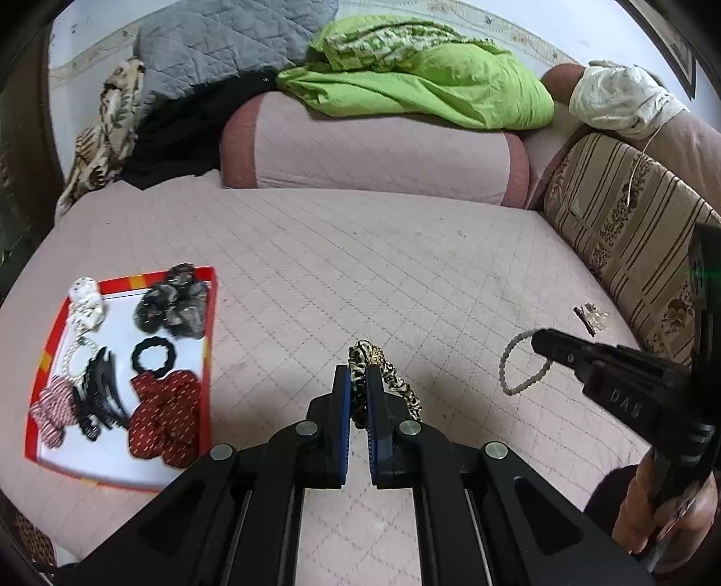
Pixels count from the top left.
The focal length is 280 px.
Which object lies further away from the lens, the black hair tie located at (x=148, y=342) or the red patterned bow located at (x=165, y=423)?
the black hair tie

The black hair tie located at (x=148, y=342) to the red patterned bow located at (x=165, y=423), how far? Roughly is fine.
approx. 5 inches

